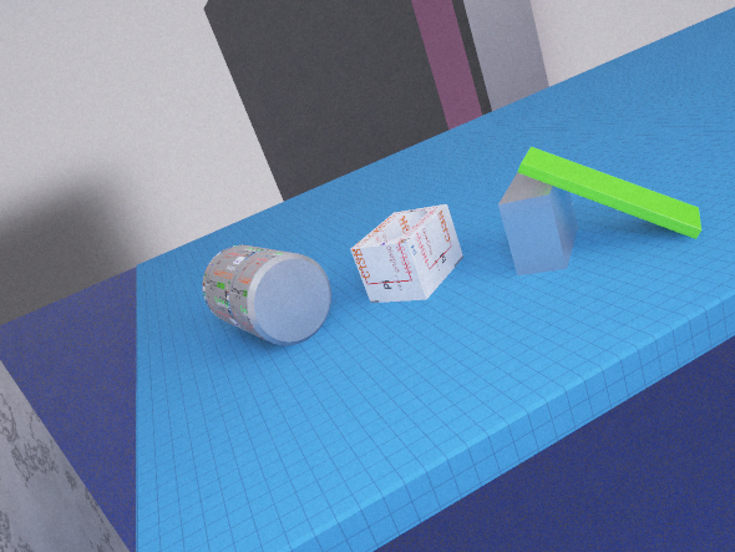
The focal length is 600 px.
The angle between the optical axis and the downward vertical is 70 degrees.
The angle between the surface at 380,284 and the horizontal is 90 degrees.
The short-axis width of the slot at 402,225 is 2.8 cm.
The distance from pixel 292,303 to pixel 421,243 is 11.3 cm.
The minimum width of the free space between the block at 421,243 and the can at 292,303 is 2.7 cm.
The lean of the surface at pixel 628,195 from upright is 56 degrees.
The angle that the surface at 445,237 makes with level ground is 90 degrees.
